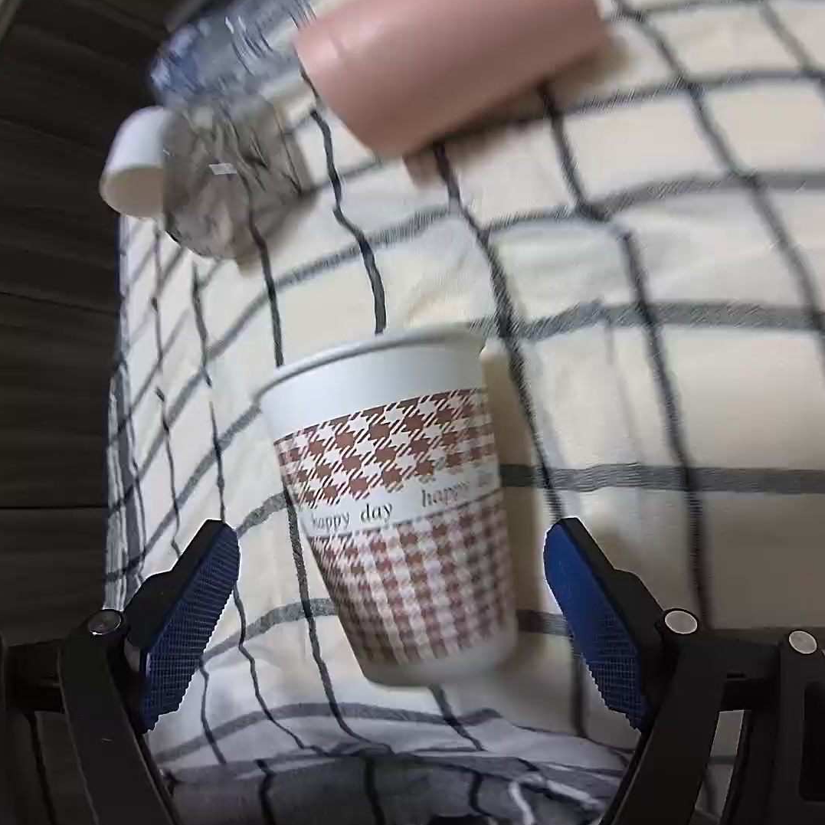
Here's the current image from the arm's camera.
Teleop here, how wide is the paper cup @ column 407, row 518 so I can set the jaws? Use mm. 56 mm
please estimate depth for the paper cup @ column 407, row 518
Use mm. 112 mm
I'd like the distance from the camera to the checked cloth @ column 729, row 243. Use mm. 115 mm
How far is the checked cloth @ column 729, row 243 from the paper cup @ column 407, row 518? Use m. 0.129 m
